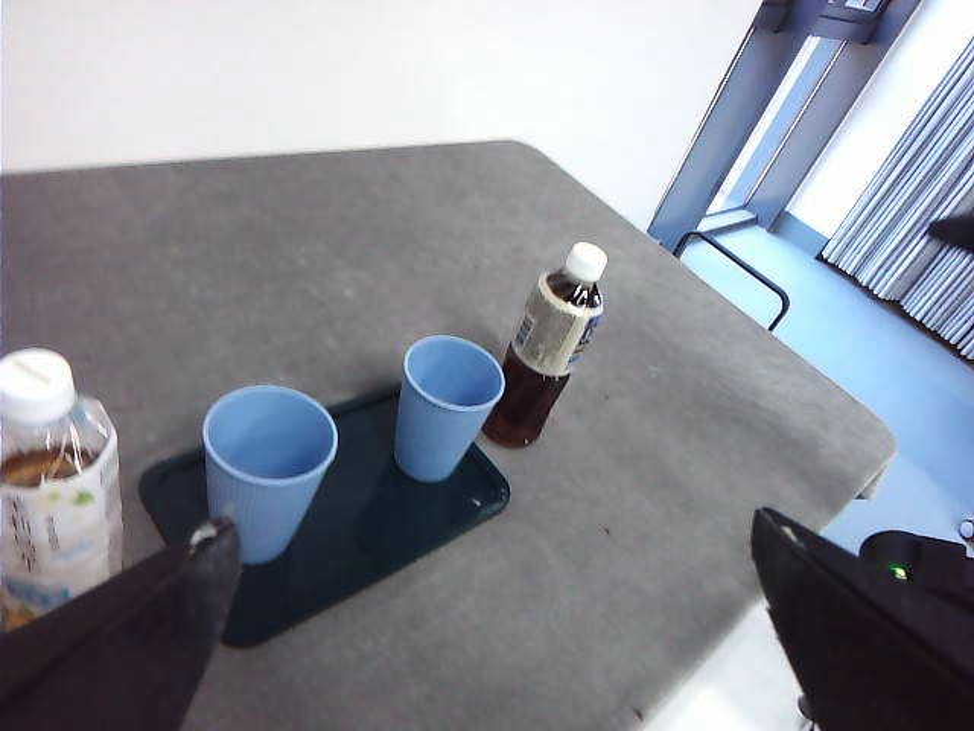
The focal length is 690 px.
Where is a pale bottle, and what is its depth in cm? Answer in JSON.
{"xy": [54, 486], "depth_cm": 31.6}
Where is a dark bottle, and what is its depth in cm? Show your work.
Position in the image: (551, 346)
Opposite edges: (516, 330), (576, 359)
Span in pixels = sqrt((576 - 516)**2 + (359 - 330)**2) = 67 px
Physical span ~ 5.7 cm
Distance = focal length * physical span / span in pixels = 690 * 5.7 / 67 = 58.7 cm
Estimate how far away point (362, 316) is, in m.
0.753
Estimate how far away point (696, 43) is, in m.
1.465
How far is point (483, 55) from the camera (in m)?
1.069
